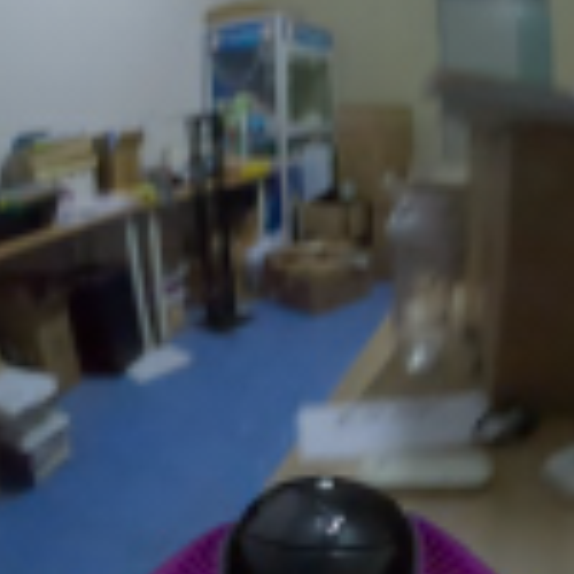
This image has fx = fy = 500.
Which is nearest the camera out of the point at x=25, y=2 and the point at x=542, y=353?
the point at x=542, y=353

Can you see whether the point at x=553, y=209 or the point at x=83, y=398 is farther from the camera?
the point at x=83, y=398

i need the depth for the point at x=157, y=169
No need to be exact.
9 feet

